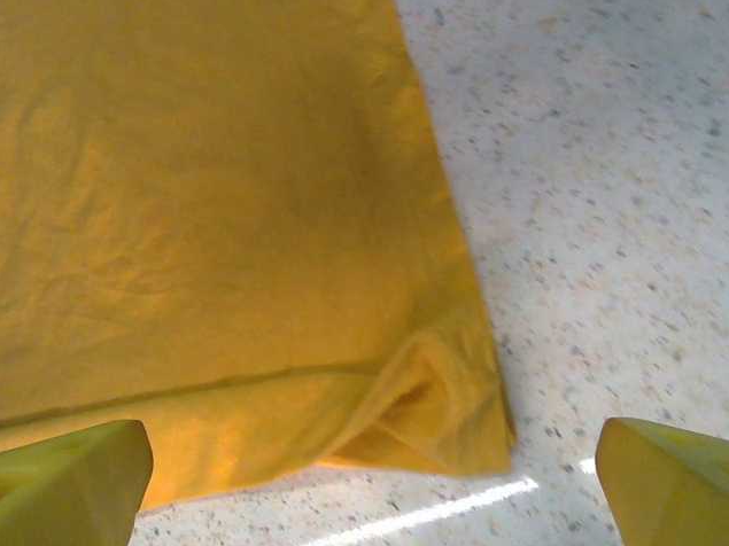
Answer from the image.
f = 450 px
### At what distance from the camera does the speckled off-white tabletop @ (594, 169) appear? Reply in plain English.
Maybe 18cm.

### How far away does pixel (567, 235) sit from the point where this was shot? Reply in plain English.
18cm.

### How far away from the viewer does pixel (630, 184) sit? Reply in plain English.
18cm or so.

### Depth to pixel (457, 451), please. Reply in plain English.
Depth: 17cm.

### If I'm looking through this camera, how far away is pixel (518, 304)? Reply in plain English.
Around 19cm.

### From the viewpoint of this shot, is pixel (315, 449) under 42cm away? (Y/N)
Y

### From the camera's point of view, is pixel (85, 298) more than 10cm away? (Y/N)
Y

